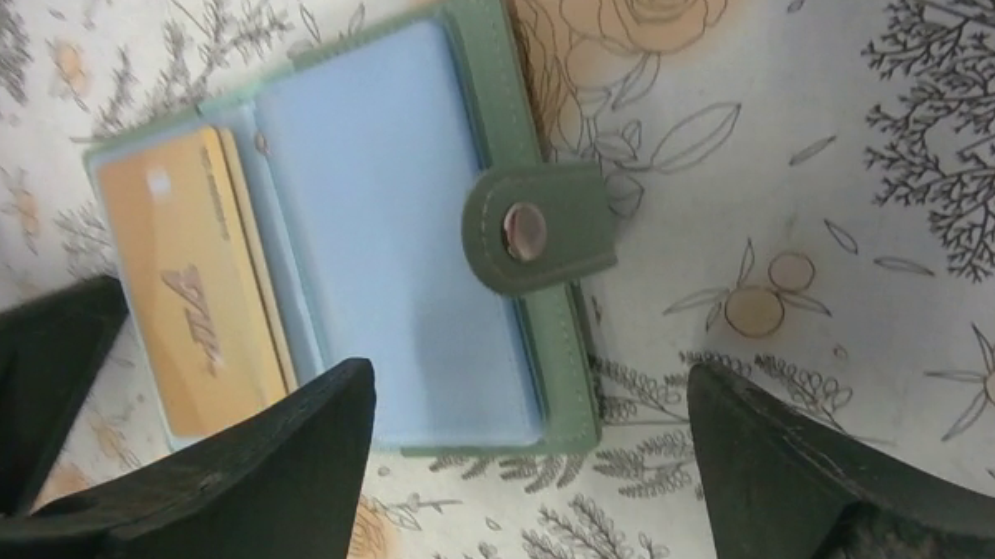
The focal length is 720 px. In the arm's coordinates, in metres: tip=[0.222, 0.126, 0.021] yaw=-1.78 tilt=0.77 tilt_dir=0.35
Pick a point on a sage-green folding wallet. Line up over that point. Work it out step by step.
Sage-green folding wallet: pixel (433, 236)
Where the gripper would land: (556, 361)
Gap right in the picture ≈ -0.027 m
Gap up in the picture ≈ 0.027 m
Picture right, in the arm's axes = (cos(yaw), sin(yaw)) = (cos(-1.78), sin(-1.78)) = (-0.208, -0.978)
Picture up, in the arm's axes = (-sin(yaw), cos(yaw)) = (0.978, -0.208)
Move = gap right · picture right + gap up · picture up = -0.027 · (-0.208, -0.978) + 0.027 · (0.978, -0.208) = (0.032, 0.021) m
Goal = tip + move = (0.222, 0.126) + (0.032, 0.021) = (0.254, 0.147) m
Distance to move = √(0.032² + 0.021²) = 0.038 m
Lined up already (within 0.02 m)? 0.038 ≥ 0.02, so no
